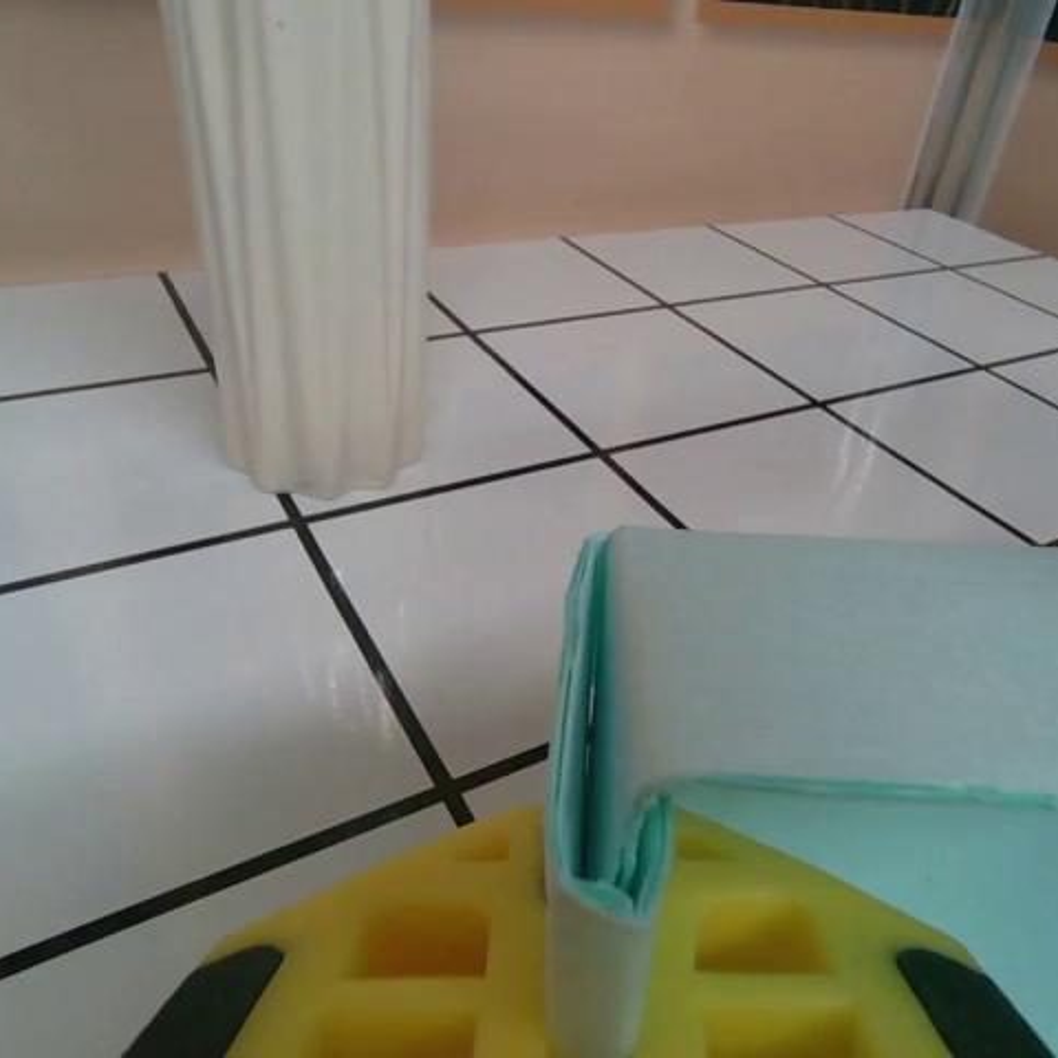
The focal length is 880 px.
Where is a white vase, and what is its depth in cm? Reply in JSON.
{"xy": [303, 93], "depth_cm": 18.7}
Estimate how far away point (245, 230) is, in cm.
20.4
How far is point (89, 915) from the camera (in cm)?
14.7
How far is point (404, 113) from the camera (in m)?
0.20
